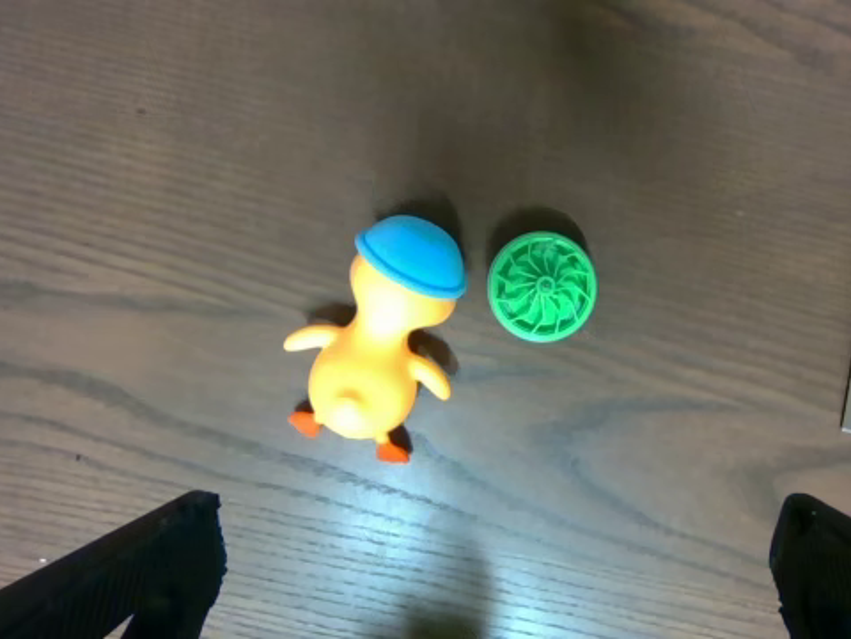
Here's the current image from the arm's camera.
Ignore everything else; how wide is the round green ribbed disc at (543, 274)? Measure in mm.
roughly 50 mm
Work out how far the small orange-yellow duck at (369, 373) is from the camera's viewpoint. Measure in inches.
roughly 10.0 in
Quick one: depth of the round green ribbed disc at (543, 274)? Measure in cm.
roughly 26.9 cm
